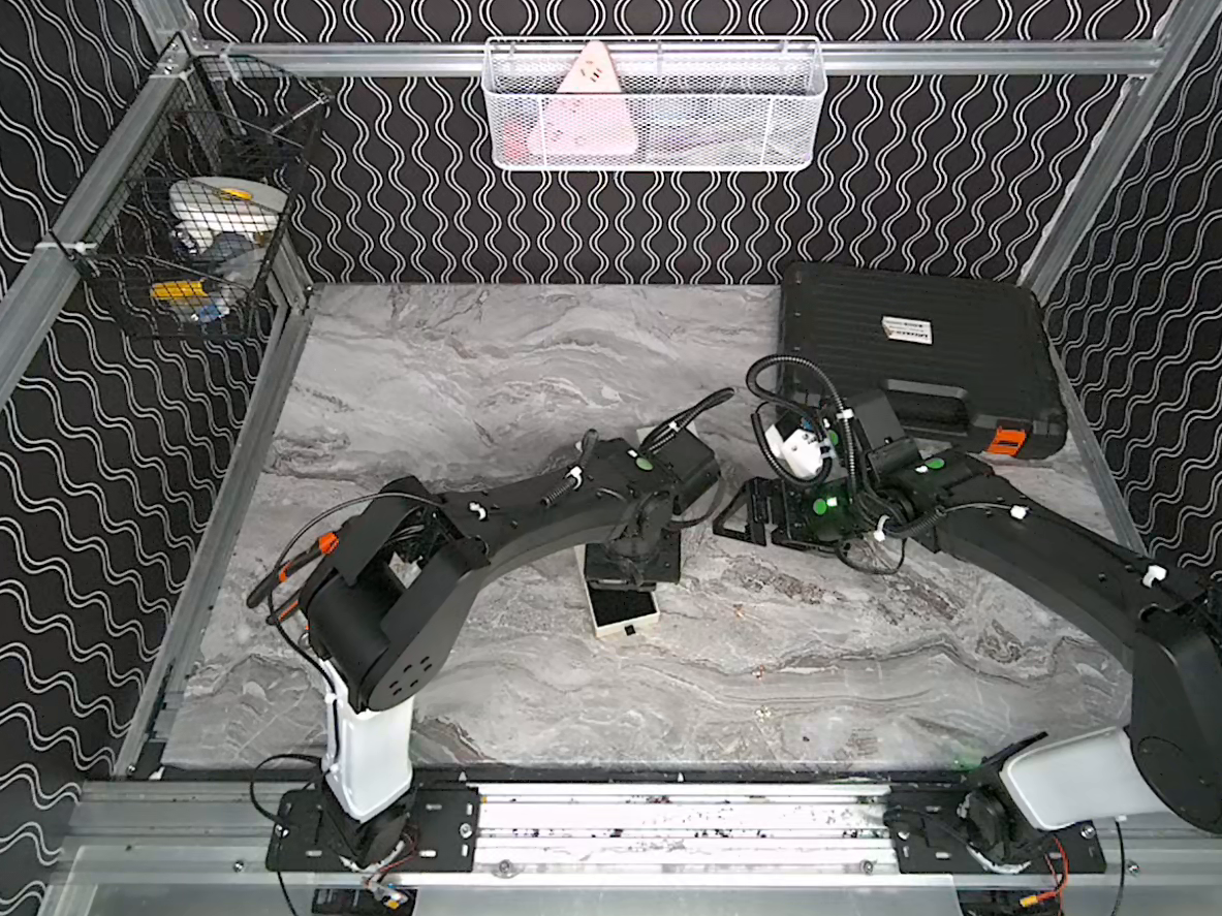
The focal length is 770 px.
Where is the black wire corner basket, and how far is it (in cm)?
(226, 258), 86.3 cm
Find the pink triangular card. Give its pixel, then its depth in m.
(589, 115), 0.879 m
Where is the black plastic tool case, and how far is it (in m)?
(980, 360), 1.051 m
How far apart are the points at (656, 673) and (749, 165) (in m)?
0.60
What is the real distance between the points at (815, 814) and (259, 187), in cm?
92.4
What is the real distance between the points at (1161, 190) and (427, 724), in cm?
108.9
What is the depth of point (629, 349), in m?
1.16
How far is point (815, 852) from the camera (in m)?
0.75
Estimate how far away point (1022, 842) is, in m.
0.66
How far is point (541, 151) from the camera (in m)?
0.92
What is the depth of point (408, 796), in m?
0.66
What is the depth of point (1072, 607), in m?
0.52
